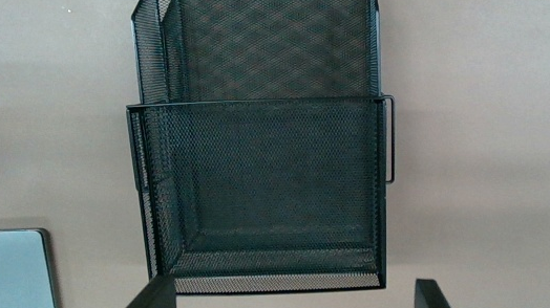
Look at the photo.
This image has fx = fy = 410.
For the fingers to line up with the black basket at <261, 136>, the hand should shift seven centimetres to the left.
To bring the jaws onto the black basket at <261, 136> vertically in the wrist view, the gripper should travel two centimetres up.
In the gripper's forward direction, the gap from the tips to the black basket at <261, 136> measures thirty-eight centimetres.
